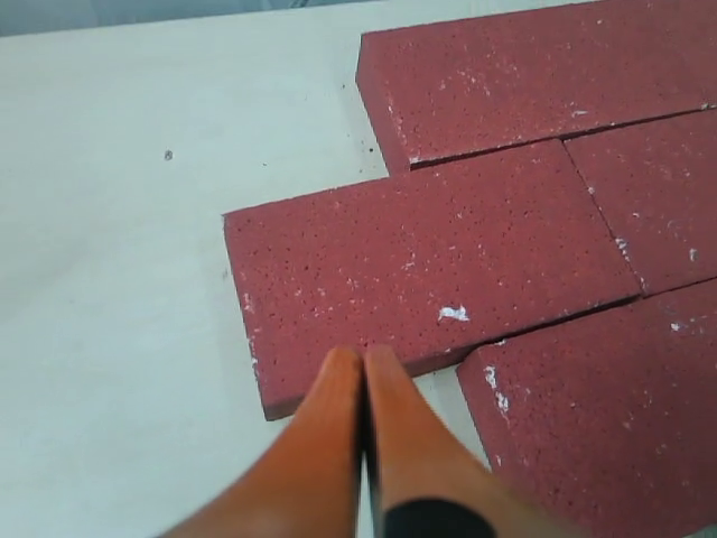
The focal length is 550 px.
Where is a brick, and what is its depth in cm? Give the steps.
Position in the image: (454, 89)
Opposite edges: (365, 106), (668, 42)
Span in the image = √((668 − 365)² + (106 − 42)²) = 310 px
Actual span ≈ 24.3 cm
Distance = focal length × actual span / span in the image = 550 × 24.3 / 310 = 43.1 cm
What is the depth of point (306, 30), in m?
0.477
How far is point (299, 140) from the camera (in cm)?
42.5
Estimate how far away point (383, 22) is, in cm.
49.2
